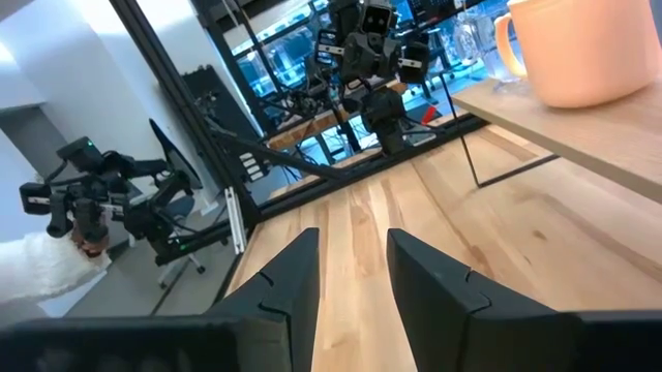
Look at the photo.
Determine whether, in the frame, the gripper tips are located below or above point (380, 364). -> Above.
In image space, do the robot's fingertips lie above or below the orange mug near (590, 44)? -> Below.
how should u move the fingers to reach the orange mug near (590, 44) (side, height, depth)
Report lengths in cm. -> Right 16.0 cm; up 6.5 cm; forward 14.2 cm.
